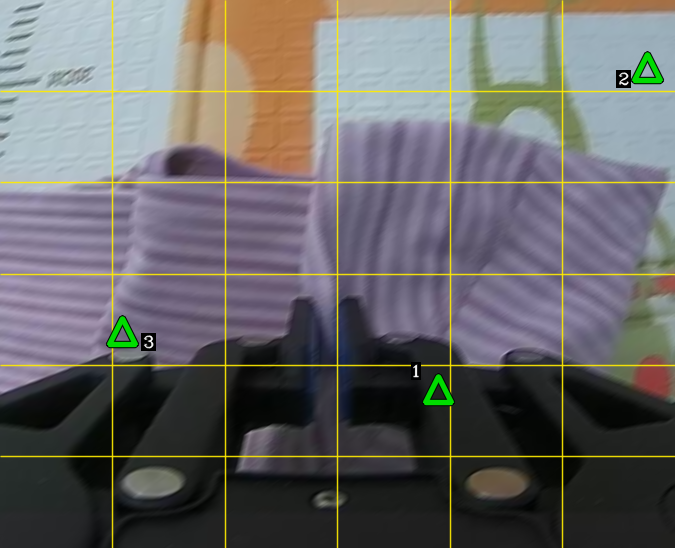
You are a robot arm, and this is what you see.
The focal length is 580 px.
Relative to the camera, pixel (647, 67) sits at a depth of 23.9 centimetres.
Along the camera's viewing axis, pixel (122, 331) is 17.5 centimetres out.
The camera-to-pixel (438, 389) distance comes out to 8.4 centimetres.
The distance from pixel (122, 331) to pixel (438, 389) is 12.2 centimetres.
